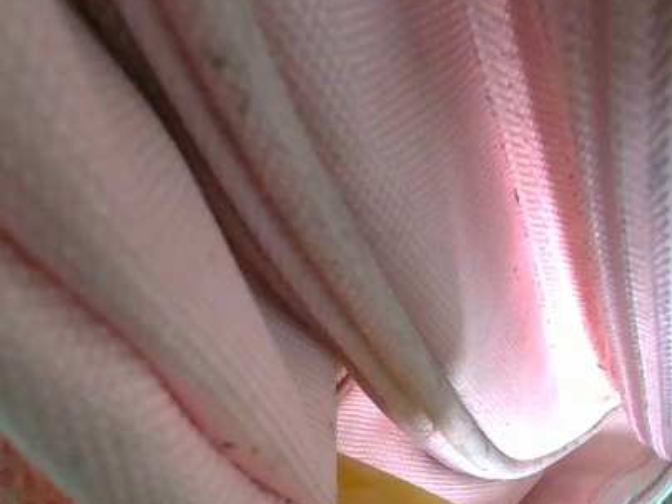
- Pixel <2, 301> closer than 1 inch to the lens?
- no
- Where along the depth axis is pixel <143, 271>, counting from the camera in inches? Tell me briefly.
- It's 2 inches away.
- I want to know how far pixel <188, 341> is from pixel <232, 77>. [inches] Tell me briefly.
- I get 1 inch.
- I want to know how far pixel <310, 466> is from the camera. [inches] Tell me briefly.
- Close to 3 inches.
- distance camera pixel <102, 403>
[inches] Tell me briefly.
- Its depth is about 2 inches.
- how far away is pixel <143, 271> from pixel <310, 466>
[inches] Tell me briefly.
- It's about 1 inch.
